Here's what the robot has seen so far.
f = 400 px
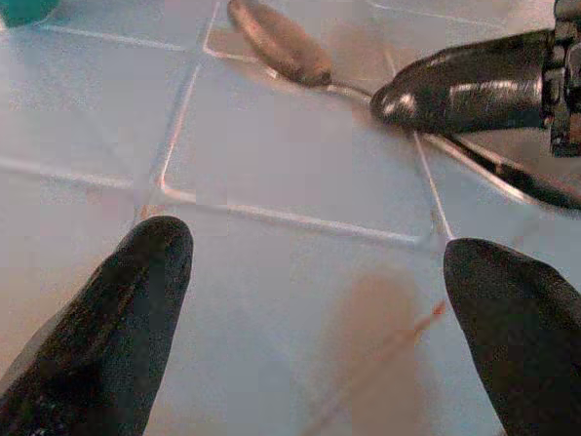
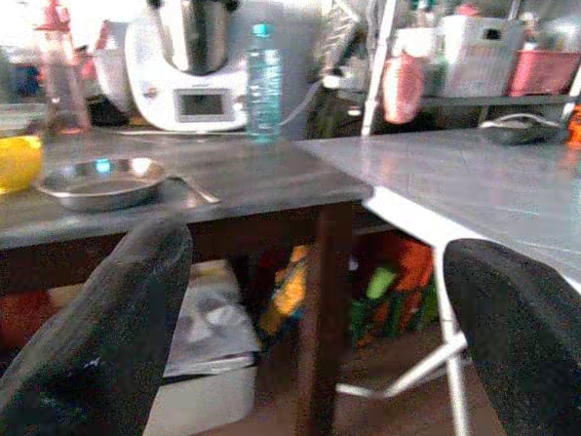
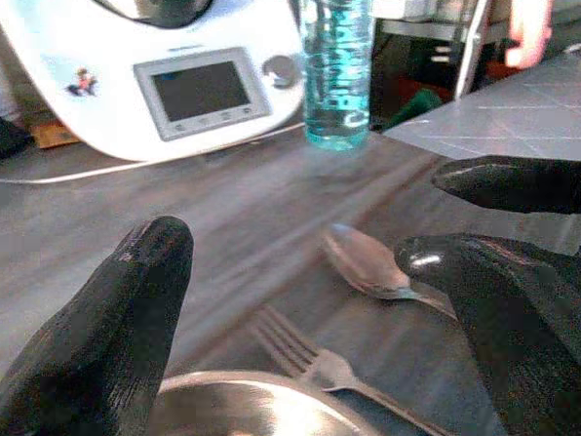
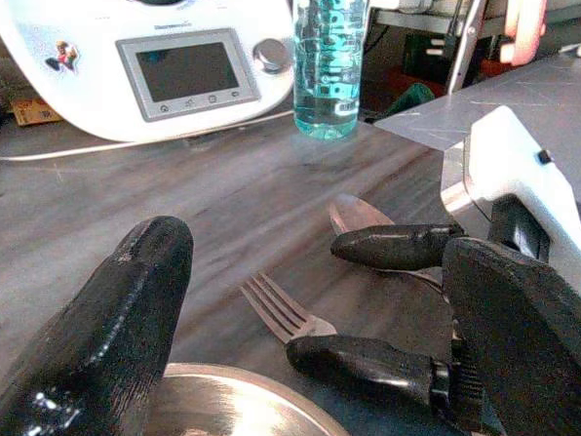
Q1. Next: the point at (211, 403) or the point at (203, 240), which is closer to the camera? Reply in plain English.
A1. Should be the point at (211, 403).

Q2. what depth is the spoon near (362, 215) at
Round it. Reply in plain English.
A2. The depth is 28 centimeters.

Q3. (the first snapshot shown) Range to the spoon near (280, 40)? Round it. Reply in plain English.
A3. About 20 centimeters.

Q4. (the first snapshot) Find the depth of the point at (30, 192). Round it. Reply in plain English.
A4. 15 centimeters.

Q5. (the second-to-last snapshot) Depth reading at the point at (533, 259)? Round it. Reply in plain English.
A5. Depth: 8 centimeters.

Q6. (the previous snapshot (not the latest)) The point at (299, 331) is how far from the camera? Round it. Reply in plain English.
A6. It's roughly 23 centimeters from the lens.

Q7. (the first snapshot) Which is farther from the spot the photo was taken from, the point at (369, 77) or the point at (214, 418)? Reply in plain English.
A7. The point at (369, 77) is the farther one.

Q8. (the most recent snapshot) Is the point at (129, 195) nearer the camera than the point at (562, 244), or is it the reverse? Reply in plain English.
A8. The point at (562, 244), it seems.

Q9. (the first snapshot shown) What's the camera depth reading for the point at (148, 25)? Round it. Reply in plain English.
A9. That's 24 centimeters.

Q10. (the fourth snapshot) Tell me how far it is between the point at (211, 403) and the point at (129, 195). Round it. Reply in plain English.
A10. roughly 22 centimeters

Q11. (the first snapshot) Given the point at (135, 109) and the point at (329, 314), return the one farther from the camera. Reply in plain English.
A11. The point at (135, 109) is the more distant one.

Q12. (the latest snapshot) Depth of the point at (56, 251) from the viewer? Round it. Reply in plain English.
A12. About 27 centimeters from the camera.

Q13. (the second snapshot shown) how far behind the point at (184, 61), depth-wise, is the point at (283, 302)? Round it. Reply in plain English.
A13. Roughly 18 centimeters farther from the camera.

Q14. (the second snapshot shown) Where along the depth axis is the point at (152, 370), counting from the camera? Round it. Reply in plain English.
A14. Roughly 8 centimeters from the viewpoint.

